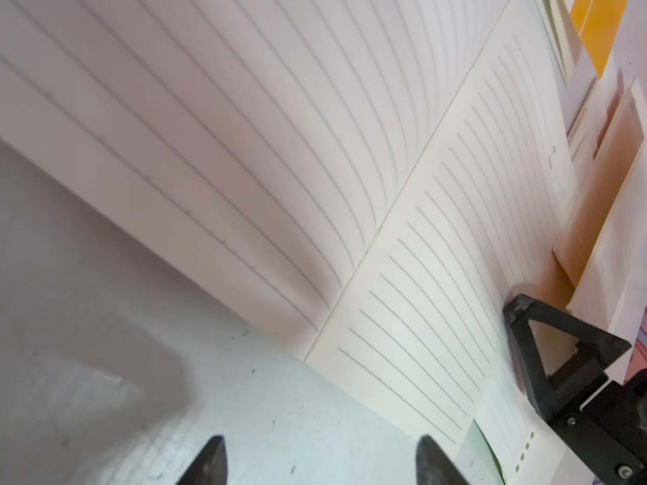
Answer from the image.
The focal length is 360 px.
Measured only along the gripper's pointing direction, how far away from the fingertips is the page located at (225, 87)?
A. 77 millimeters
B. 40 millimeters
-> B
Is the gripper's aim off the page located at (225, 87) by no more than 50 millimeters?
A. Yes
B. No
-> B
